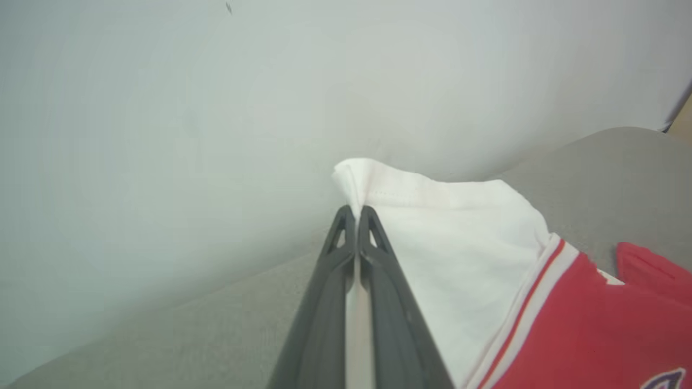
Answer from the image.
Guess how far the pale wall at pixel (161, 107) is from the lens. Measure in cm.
about 29.2 cm
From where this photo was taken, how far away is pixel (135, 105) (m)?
about 0.281 m
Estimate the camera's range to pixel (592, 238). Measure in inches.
about 11.8 in
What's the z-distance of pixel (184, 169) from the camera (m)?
about 0.334 m
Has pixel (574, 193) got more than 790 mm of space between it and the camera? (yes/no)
no
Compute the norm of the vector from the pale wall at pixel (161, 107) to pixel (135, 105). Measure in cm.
about 2.5 cm
